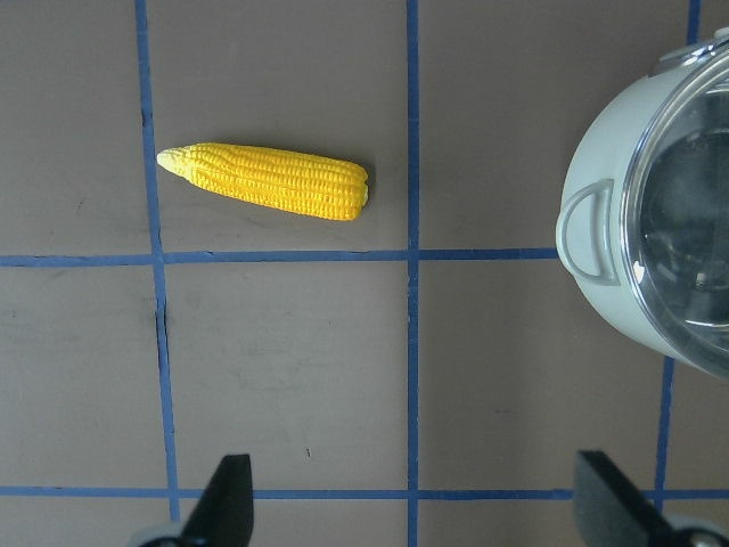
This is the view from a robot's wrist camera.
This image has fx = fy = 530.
Let's figure out how wide the corn is. Tell me briefly. Answer: I'd put it at 4.8 centimeters.
What is the real-world size of the corn at its longest? Tell me briefly. Answer: Estimated 18.6 centimeters.
Checking: how far is the corn from my camera right now? Tell me briefly. Answer: About 43.5 centimeters from the camera.
